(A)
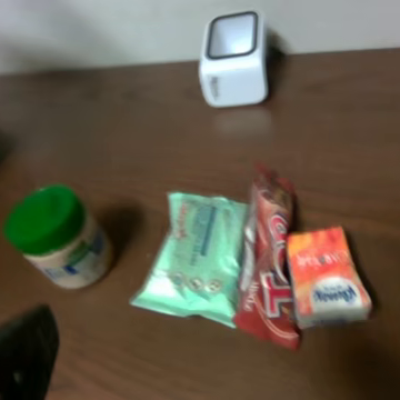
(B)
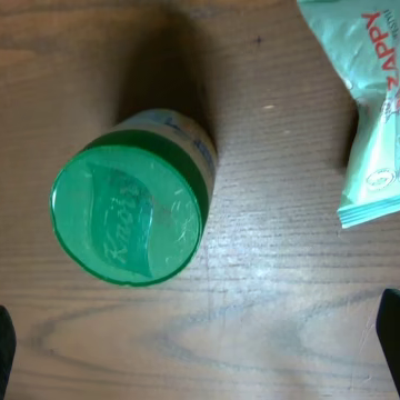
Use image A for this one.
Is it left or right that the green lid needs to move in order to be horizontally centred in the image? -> right
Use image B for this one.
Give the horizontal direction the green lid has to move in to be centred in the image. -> right
